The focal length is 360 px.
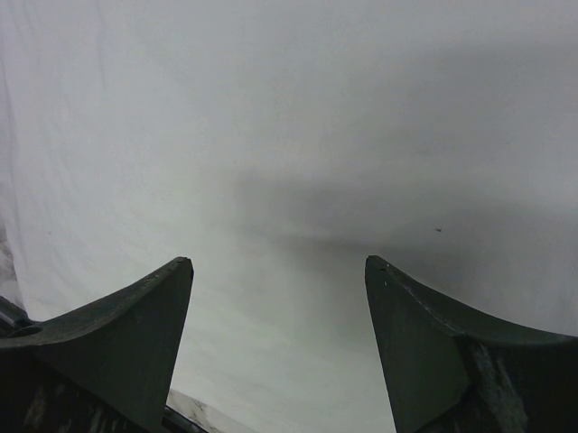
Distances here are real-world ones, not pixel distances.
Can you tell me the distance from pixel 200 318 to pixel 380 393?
12.8 cm

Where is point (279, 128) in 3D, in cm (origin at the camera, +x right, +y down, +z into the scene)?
(-0.6, -4.2, 16.7)

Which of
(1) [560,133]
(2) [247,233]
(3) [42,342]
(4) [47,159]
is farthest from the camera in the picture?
(4) [47,159]

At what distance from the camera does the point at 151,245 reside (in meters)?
0.25

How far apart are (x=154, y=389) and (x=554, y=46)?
162 millimetres

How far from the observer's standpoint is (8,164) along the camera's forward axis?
1.097 ft

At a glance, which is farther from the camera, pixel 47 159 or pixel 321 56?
pixel 47 159

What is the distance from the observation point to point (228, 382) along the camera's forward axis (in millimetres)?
249

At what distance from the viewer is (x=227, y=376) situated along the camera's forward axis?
249mm

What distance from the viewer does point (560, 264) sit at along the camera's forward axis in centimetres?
12.3

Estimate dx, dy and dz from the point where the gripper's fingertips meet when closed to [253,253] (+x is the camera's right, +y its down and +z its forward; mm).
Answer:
(-15, 0, 50)

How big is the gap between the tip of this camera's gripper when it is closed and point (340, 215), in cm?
3.8

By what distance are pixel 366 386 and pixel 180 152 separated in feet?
0.54

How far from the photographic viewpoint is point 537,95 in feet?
0.37

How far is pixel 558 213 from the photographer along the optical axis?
119 millimetres

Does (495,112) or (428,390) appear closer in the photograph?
(428,390)

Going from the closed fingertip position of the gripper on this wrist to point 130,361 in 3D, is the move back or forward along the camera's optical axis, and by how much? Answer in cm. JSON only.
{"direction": "back", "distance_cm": 5.7}

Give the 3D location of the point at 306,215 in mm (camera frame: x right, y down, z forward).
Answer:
(7, -2, 173)

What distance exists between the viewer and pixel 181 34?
179 millimetres

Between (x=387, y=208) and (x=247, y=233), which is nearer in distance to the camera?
(x=387, y=208)

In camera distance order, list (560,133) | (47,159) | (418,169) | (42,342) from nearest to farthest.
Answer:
(42,342)
(560,133)
(418,169)
(47,159)

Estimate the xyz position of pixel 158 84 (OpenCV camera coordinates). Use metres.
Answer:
(-0.075, -0.076, 0.198)

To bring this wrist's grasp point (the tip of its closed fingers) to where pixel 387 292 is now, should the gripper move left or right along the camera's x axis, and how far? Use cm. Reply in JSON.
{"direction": "right", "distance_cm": 3.7}

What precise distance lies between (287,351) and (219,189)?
4.03 inches

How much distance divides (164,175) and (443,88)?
0.16 meters

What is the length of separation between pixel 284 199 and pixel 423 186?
0.07 meters

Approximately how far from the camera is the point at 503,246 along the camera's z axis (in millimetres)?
131
